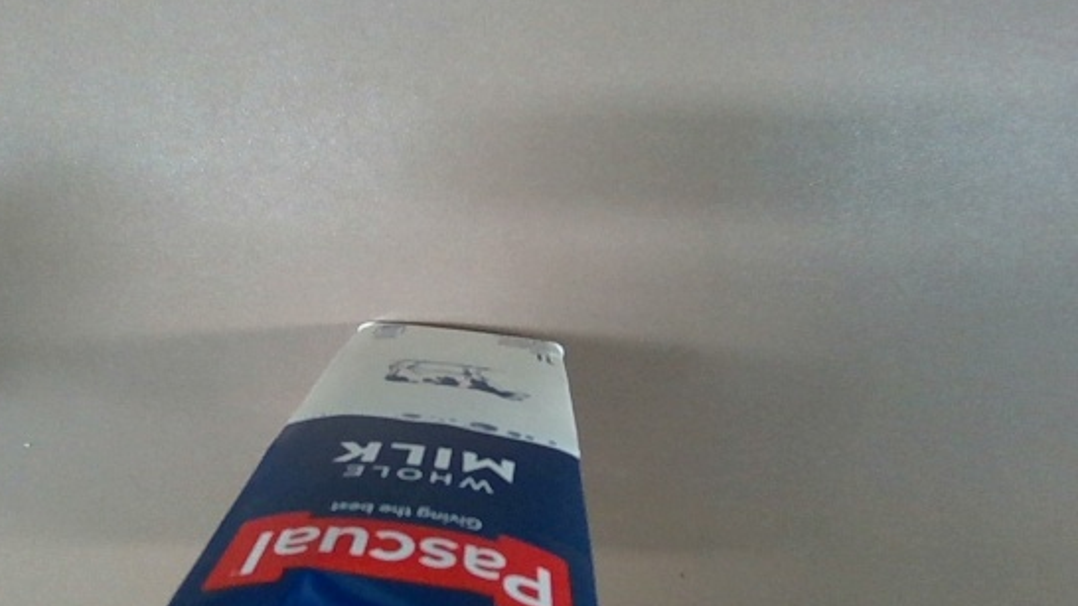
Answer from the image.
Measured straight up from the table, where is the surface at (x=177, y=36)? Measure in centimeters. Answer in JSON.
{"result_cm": 0.0}

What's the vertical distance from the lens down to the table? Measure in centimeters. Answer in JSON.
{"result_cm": 27.5}

